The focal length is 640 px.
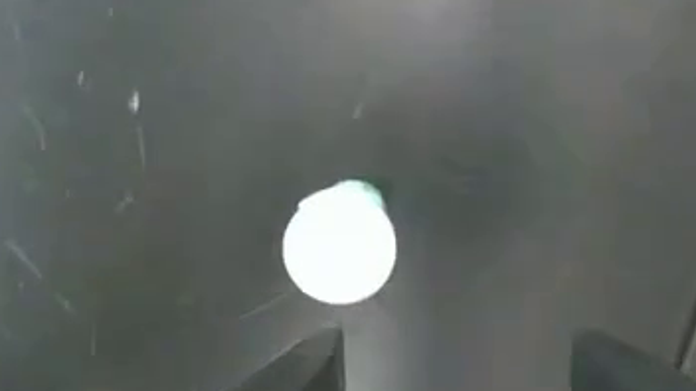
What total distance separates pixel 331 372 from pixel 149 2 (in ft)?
0.53

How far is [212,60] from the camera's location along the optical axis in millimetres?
213

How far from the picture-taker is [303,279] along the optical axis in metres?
0.16

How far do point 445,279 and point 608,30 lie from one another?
0.10 meters

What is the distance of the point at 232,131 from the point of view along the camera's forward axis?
0.22 metres

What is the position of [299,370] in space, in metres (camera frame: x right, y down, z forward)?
(-0.006, 0.024, 0.086)

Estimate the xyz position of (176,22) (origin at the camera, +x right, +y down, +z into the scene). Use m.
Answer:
(-0.054, -0.054, 0.212)

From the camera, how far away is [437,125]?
0.21m

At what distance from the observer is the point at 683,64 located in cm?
20.5

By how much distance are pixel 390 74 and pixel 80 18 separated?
0.327ft

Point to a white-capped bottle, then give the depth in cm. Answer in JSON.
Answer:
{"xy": [341, 251], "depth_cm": 15.7}

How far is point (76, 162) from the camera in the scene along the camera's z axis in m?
0.22

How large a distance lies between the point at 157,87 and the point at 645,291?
0.18 metres

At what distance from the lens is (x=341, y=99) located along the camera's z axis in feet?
0.70

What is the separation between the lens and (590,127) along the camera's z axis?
0.688 ft
